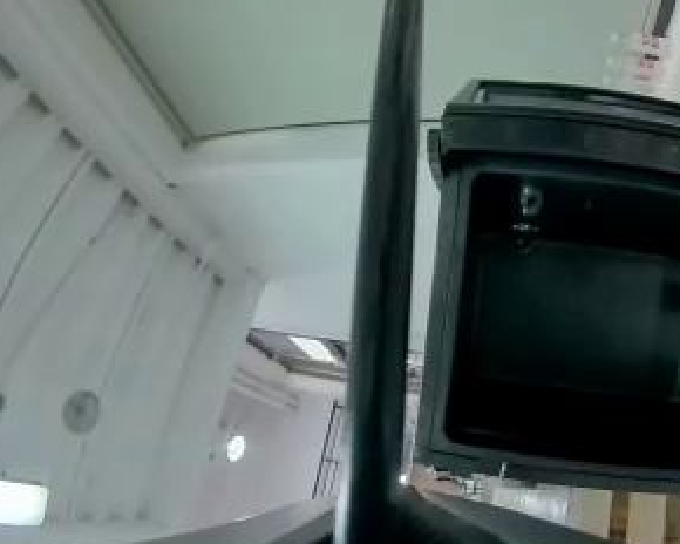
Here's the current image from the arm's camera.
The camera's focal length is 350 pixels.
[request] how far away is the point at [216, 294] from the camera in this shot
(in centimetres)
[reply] about 306.2 cm
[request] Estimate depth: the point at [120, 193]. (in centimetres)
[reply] about 215.8 cm
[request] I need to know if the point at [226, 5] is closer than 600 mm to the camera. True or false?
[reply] false
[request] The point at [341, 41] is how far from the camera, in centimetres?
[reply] about 139.6 cm
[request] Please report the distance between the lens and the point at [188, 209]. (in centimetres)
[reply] about 242.5 cm
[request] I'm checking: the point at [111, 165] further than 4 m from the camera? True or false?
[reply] false
